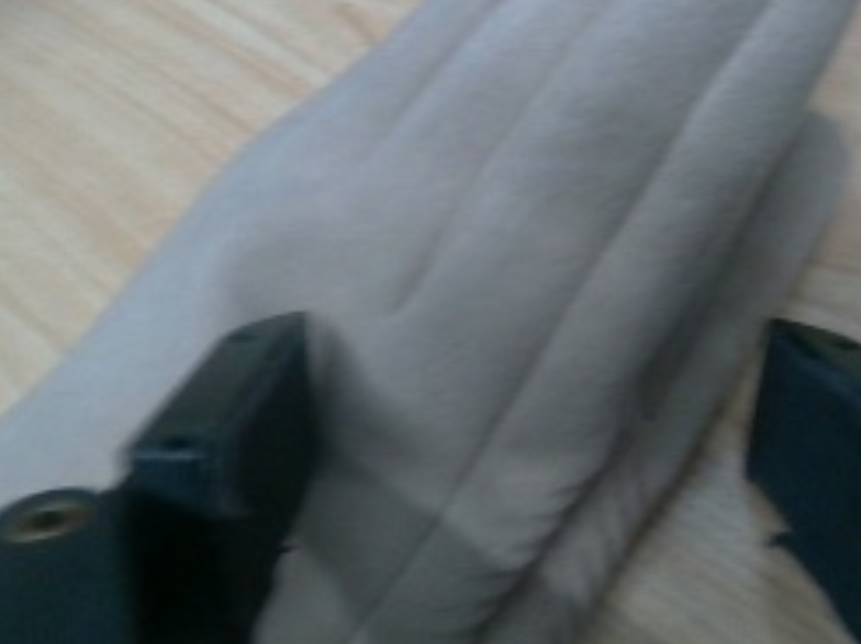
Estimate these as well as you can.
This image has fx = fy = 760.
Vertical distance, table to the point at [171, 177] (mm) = 0
